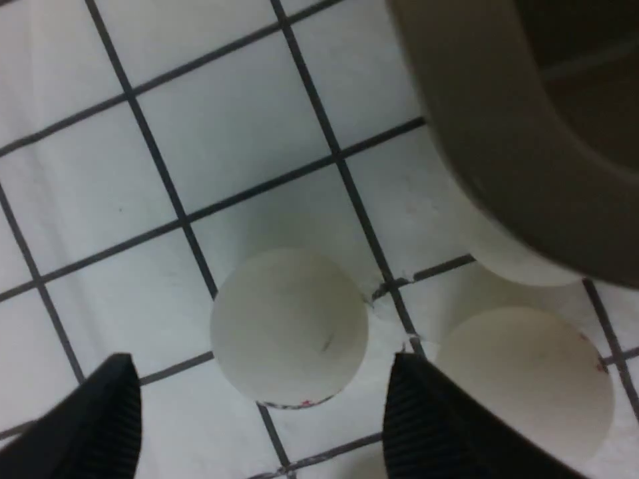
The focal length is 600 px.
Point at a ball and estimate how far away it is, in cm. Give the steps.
Pixel: (290, 326)
Edge pixels: (268, 250), (316, 405)
Size in the image = sqrt((316 - 268)^2 + (405 - 250)^2) = 162 px
Real size ≈ 3.9 cm
Distance from the camera = focal length * real size / size in the image = 600 * 3.9 / 162 = 14.4 cm
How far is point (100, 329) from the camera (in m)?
0.18
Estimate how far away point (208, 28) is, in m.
0.17
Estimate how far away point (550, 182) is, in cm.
7.7
